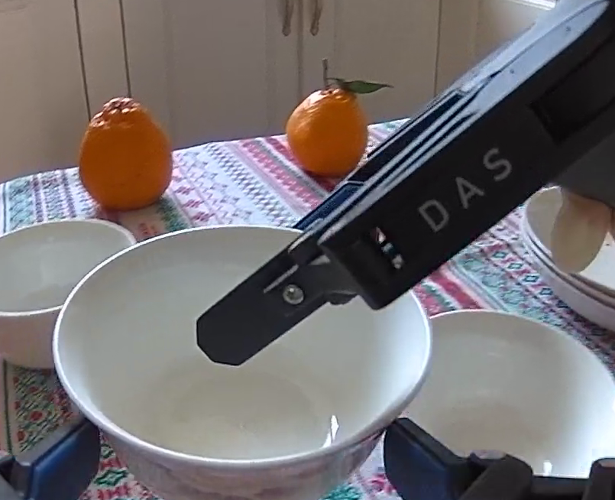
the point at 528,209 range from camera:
15.2 inches.
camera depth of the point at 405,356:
6.1 inches.
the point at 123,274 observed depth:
7.0 inches.
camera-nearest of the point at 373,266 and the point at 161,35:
The point at 373,266.
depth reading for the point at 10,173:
39.5 inches.
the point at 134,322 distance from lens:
6.9 inches.
